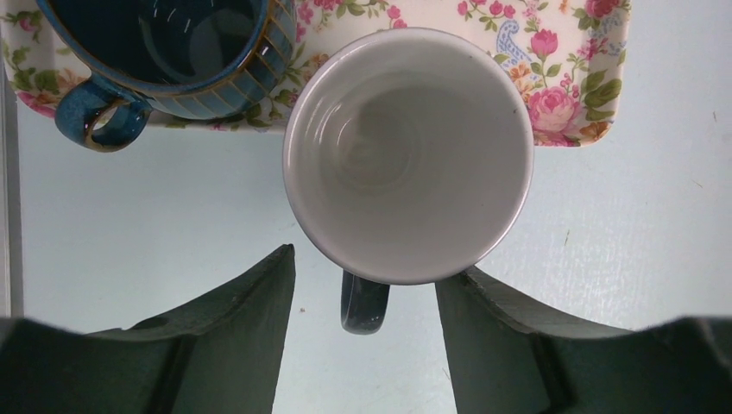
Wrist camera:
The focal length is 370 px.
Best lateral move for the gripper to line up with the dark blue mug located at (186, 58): left.
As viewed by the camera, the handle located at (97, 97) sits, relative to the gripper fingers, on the left.
